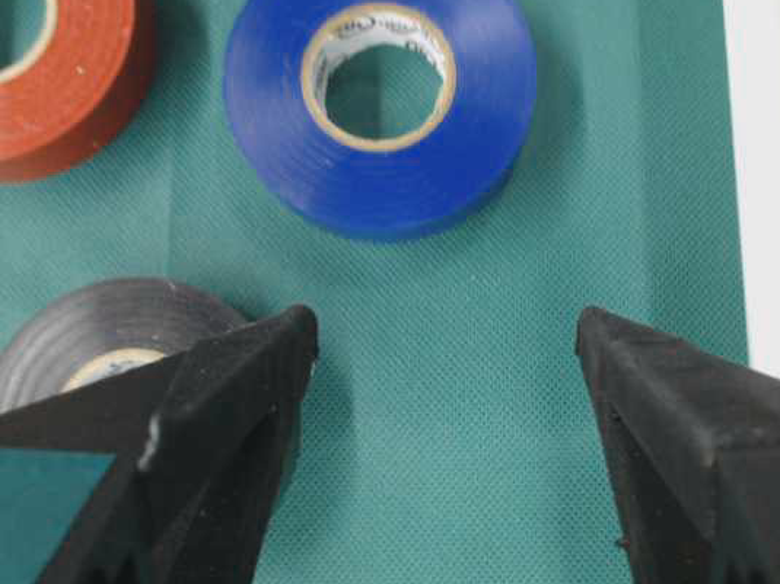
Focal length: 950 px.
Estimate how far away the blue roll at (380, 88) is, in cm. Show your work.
True size ≈ 7.4 cm
Opposite edges: (225, 88), (535, 88)
Size in pixels = 535 − 225 = 310 px
Distance from the camera = focal length × true size ÷ size in pixels = 950 × 7.4 ÷ 310 = 22.7 cm
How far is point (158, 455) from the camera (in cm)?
9.2
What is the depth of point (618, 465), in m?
0.13
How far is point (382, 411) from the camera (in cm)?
23.1
